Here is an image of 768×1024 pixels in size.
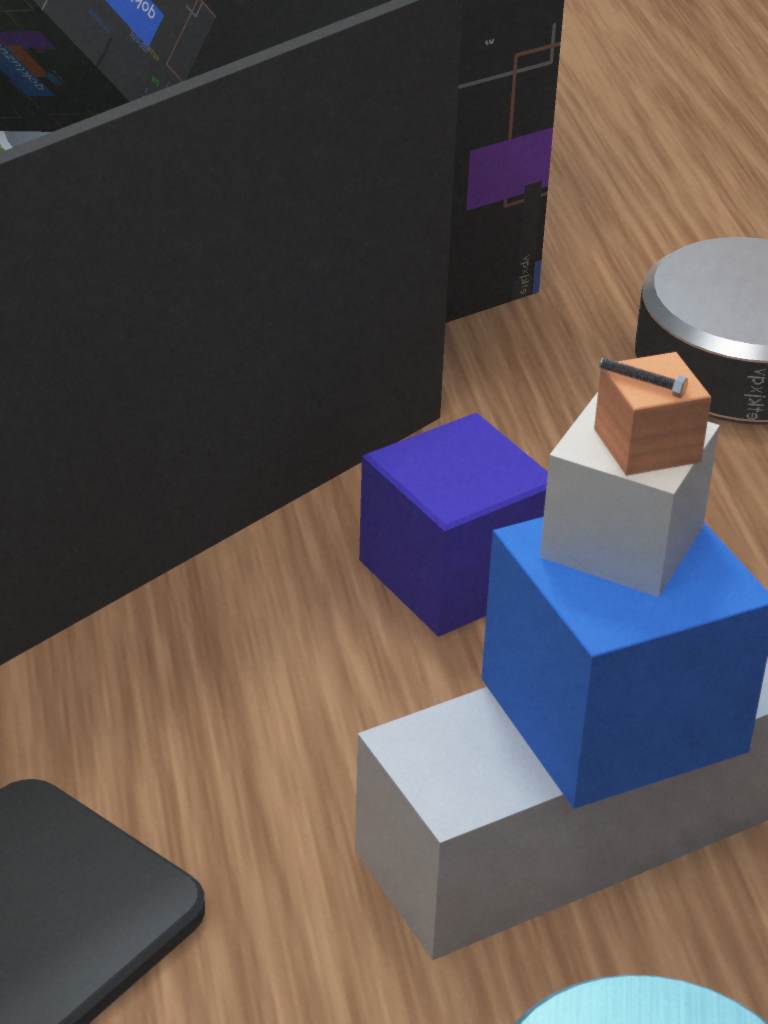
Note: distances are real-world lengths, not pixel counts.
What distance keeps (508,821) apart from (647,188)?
1.421 feet

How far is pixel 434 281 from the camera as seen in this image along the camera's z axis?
0.71 meters

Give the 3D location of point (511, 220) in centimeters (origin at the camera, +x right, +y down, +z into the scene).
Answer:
(5.0, -11.4, 78.9)

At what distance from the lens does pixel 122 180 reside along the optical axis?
57.8 centimetres

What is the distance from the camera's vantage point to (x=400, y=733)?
1.810 feet

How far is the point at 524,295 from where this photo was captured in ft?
2.68

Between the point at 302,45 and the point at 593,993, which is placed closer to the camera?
the point at 593,993

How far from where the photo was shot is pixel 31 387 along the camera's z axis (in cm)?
59.0

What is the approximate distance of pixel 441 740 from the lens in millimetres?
550

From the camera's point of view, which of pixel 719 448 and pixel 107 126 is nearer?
pixel 107 126

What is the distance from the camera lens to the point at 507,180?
0.78 meters

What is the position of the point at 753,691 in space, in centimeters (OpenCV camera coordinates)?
(9.7, 4.7, 53.4)

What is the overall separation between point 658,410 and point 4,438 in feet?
0.67

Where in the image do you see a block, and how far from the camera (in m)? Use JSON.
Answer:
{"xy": [444, 515], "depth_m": 0.629}

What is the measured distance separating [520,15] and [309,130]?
14.6 centimetres

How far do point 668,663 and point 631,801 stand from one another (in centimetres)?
5.8

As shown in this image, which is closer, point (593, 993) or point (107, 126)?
point (593, 993)

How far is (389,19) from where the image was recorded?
0.63 m

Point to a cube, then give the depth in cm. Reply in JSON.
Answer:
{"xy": [652, 417], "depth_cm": 49.1}
